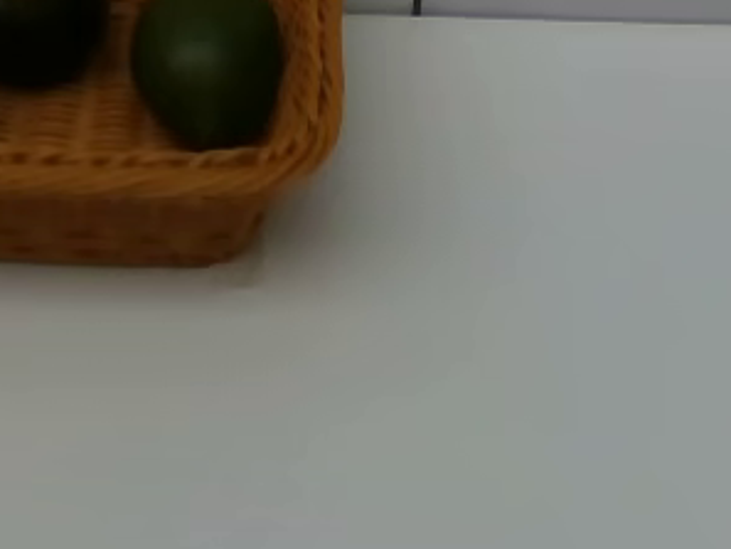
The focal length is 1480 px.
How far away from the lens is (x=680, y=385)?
0.527m

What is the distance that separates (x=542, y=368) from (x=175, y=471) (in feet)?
0.451

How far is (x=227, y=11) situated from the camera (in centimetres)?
56.1

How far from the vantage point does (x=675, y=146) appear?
632mm

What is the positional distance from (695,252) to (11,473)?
27.4 cm

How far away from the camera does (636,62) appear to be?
0.678 meters

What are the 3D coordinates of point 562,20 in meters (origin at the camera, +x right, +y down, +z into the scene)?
(0.091, -0.116, 0.701)

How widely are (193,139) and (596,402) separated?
0.181 meters

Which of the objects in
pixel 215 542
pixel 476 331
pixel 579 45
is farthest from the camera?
pixel 579 45

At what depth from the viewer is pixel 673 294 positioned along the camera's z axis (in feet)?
1.849

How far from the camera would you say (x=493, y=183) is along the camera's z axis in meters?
0.610

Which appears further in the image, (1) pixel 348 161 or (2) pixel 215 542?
(1) pixel 348 161

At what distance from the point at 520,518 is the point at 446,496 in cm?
2.5

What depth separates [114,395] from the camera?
1.686ft

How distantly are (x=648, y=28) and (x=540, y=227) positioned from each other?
0.511 feet

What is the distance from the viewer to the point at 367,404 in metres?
0.514

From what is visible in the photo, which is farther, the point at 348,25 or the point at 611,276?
the point at 348,25

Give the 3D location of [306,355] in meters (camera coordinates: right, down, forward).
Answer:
(-0.021, 0.029, 0.532)

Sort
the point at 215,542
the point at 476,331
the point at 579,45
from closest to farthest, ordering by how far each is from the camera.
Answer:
1. the point at 215,542
2. the point at 476,331
3. the point at 579,45

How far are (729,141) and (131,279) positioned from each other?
26.0 cm

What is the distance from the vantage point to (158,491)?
48.2 cm

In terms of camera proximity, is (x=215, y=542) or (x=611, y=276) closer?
(x=215, y=542)

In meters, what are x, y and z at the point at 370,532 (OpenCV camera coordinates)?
(0.002, 0.083, 0.472)
